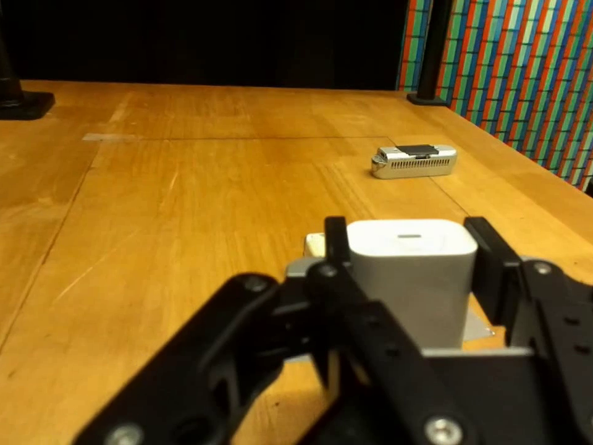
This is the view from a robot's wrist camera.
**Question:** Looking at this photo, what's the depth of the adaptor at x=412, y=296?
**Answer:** ~14.9 centimetres.

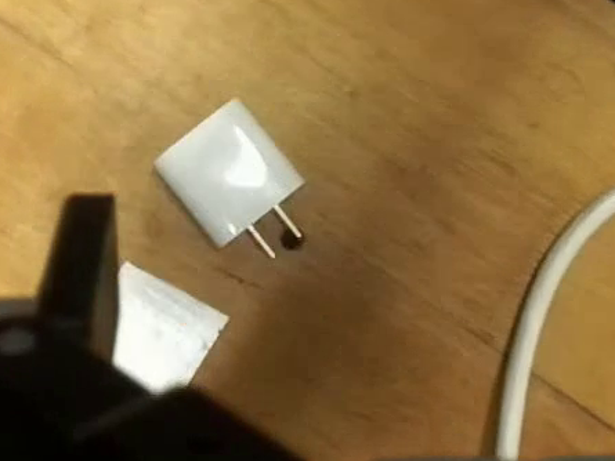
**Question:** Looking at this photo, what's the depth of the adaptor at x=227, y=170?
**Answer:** ~37.8 centimetres.

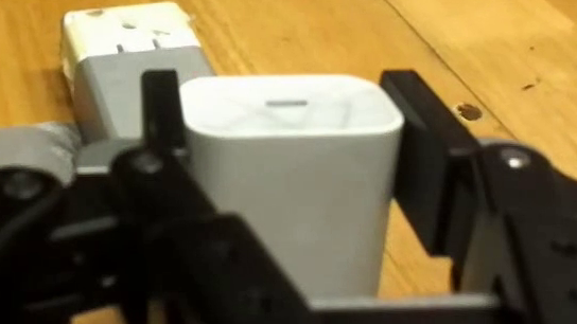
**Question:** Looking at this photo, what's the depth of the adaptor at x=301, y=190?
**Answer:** ~15.7 centimetres.

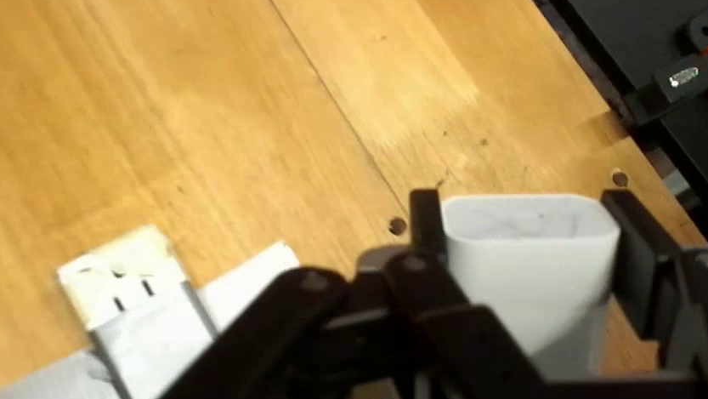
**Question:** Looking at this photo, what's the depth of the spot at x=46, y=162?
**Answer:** ~32.0 centimetres.

